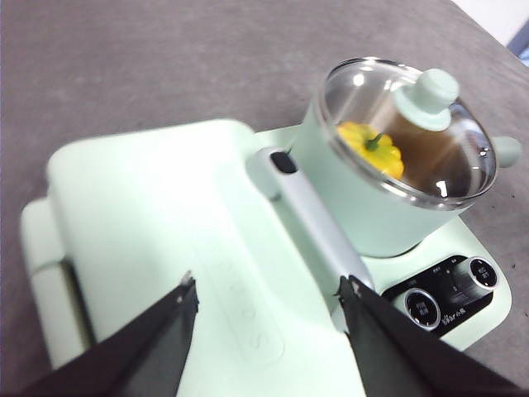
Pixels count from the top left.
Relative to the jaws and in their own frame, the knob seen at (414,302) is 0.110 m to the right, 0.106 m down and 0.140 m forward.
